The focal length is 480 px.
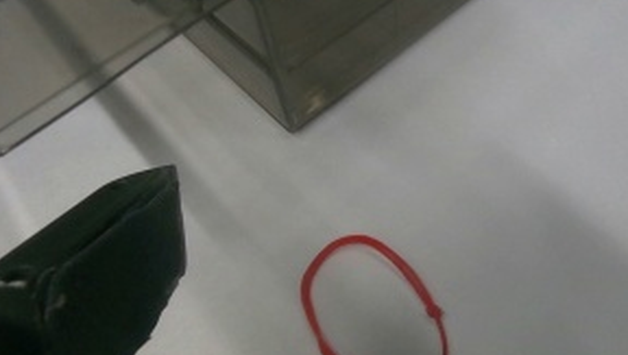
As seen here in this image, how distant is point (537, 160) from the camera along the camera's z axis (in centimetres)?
17.4

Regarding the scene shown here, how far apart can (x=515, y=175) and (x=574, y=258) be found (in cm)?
3.6

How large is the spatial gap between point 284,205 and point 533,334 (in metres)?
0.096

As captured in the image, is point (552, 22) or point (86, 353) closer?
point (86, 353)

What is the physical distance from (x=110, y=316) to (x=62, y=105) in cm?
7.4

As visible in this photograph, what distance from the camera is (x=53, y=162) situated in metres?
0.206

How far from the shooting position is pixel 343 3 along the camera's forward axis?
162mm

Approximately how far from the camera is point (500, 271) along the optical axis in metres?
0.156

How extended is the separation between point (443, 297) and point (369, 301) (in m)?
0.025

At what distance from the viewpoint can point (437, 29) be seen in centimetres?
21.3

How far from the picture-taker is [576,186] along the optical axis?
16.6cm

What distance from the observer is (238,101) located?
0.682 feet

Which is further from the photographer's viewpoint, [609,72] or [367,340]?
[609,72]

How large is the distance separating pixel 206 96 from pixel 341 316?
4.43 inches

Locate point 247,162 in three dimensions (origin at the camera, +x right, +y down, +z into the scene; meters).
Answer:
(-0.026, -0.006, 0.192)

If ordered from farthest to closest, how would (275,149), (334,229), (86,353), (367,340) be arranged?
(275,149), (334,229), (367,340), (86,353)

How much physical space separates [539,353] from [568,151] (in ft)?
0.254

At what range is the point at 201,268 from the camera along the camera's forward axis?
0.173m

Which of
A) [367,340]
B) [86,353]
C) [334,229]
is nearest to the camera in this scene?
[86,353]

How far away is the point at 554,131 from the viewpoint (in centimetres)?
17.8

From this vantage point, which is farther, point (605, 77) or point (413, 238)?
point (605, 77)

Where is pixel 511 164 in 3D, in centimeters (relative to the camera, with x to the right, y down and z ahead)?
(7.6, -0.5, 17.4)

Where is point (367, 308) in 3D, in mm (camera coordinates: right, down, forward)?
(18, 43, 157)
